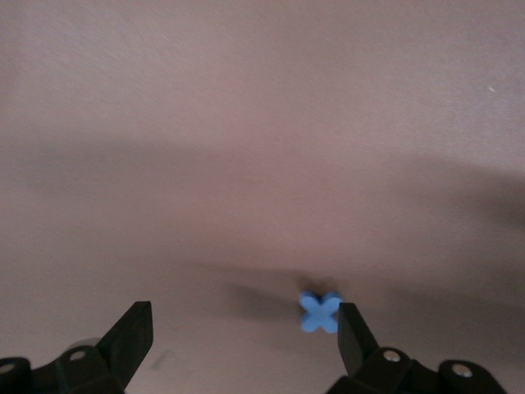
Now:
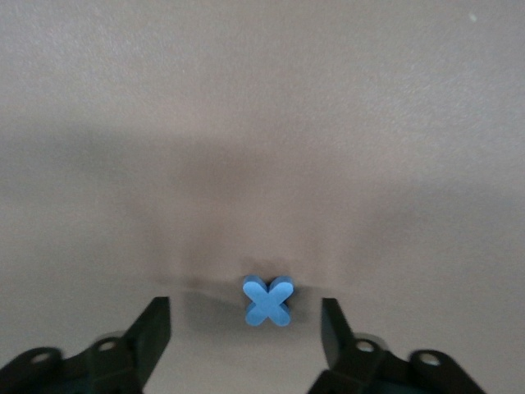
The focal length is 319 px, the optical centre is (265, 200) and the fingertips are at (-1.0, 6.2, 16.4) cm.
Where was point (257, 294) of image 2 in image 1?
[311, 306]
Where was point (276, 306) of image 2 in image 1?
[326, 316]
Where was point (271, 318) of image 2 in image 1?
[323, 327]
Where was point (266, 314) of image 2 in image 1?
[318, 322]
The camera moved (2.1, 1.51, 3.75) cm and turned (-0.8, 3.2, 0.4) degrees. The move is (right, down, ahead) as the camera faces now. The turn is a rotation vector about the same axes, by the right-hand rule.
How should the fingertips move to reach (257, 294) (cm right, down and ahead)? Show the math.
Match in image 1: (311, 306)
Lens distortion: small
With the camera's turn undone = (311, 306) rotated by (0.8, -3.2, -0.4) degrees = (293, 300)
Parallax in x = 293 - 257 = 36 px
Pixels from centre = 293 - 265 = 28 px
Depth = (focal length * move right - pixels from centre * move ahead) / parallax = (319 * 2.1 - 28 * 3.75) / 36 = (669.9 - 105) / 36 = 564.9 / 36 = 15.7 cm
Right of the camera = (x - centre x) * depth / focal length = (257 - 265) * 15.7 / 319 = -0.4 cm
Down from the camera = (y - centre y) * depth / focal length = (294 - 200) * 15.7 / 319 = 4.6 cm
From the fingertips = (right, down, depth) - fingertips = (-0.4, 4.6, 15.7) - (-1.0, 6.2, 16.4) = (0.6, -1.6, -0.7) cm
Between the fingers? maybe
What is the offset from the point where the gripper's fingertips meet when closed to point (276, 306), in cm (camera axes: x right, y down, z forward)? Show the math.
Match in image 1: (326, 316)
Lens distortion: small
With the camera's turn undone = (326, 316) rotated by (0.8, -3.2, -0.4) degrees = (308, 310)
Parallax in x = 308 - 276 = 32 px
Pixels from centre = 308 - 265 = 43 px
Depth = (focal length * move right - pixels from centre * move ahead) / parallax = (319 * 2.1 - 43 * 3.75) / 32 = (669.9 - 161.25) / 32 = 508.65 / 32 = 15.9 cm
Right of the camera = (x - centre x) * depth / focal length = (276 - 265) * 15.9 / 319 = 0.5 cm
Down from the camera = (y - centre y) * depth / focal length = (306 - 200) * 15.9 / 319 = 5.3 cm
From the fingertips = (right, down, depth) - fingertips = (0.5, 5.3, 15.9) - (-1.0, 6.2, 16.4) = (1.5, -0.9, -0.5) cm
Between the fingers? yes
